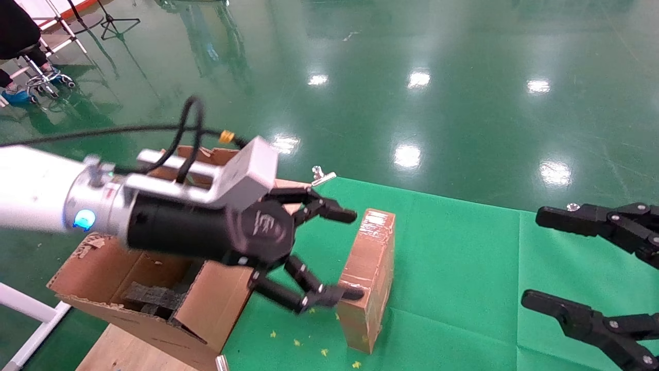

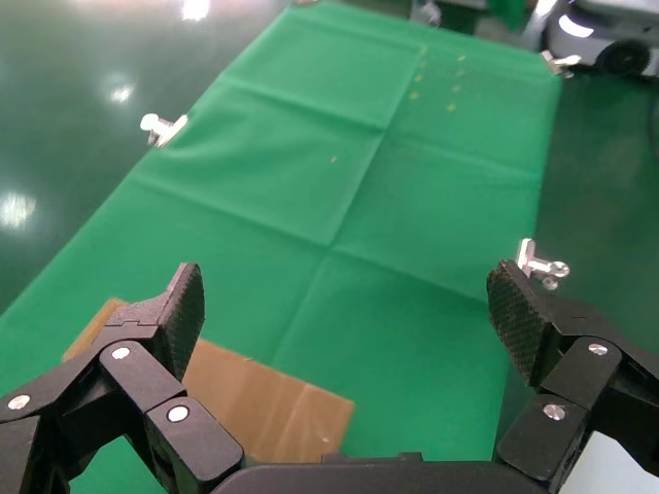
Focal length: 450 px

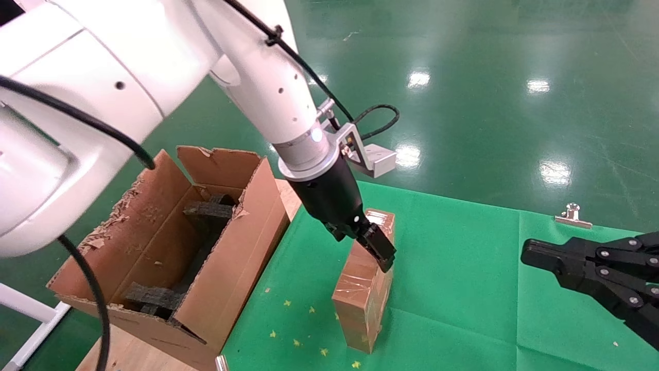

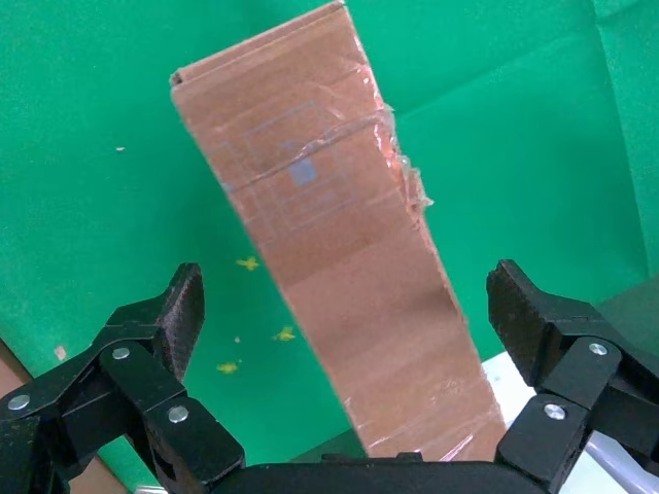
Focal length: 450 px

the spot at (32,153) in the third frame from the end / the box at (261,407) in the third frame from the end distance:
65.4 centimeters.
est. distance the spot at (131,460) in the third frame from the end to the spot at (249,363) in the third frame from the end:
28.6 centimeters.
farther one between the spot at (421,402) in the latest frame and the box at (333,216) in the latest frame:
The spot at (421,402) in the latest frame.
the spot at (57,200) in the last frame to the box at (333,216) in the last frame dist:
30.1 centimeters.
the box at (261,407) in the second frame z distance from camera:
26.5 centimeters.
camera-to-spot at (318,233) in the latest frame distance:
13.6 centimeters.
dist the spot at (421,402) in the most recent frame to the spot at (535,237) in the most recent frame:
33.9 centimeters.
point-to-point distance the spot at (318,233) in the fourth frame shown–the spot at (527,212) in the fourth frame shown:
35.9 centimeters.
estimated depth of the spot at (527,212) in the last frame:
43.6 centimeters.
